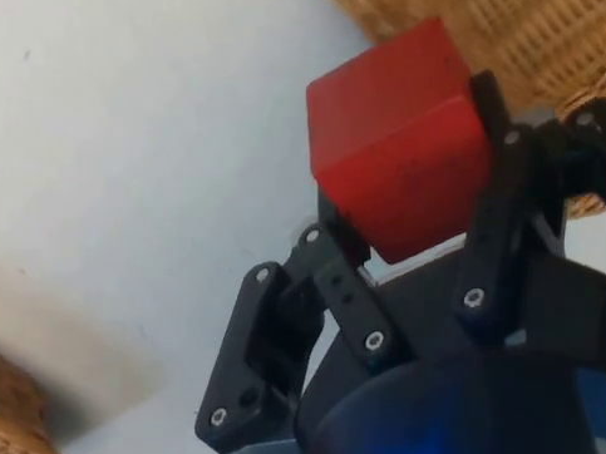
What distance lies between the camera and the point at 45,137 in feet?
1.326

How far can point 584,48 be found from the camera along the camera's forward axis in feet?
1.151

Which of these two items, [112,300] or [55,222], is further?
[112,300]

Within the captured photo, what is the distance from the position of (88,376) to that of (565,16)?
1.250 ft

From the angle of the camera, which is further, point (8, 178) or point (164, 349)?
point (164, 349)

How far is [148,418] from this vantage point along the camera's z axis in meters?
0.565

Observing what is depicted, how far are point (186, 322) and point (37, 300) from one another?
92mm

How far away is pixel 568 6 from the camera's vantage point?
13.42 inches

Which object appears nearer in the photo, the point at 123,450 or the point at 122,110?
the point at 122,110

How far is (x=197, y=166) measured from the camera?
41.7 centimetres

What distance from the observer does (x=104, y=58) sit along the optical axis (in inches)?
14.77

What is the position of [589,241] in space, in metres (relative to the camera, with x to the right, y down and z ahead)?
(0.173, 0.009, 0.458)

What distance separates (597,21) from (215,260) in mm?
247

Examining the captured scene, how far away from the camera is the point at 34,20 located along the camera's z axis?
0.363 metres

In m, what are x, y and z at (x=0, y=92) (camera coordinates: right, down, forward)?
(-0.149, -0.066, 0.387)

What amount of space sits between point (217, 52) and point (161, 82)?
1.31 inches

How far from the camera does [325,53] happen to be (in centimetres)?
37.5

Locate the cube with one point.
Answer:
[400, 157]
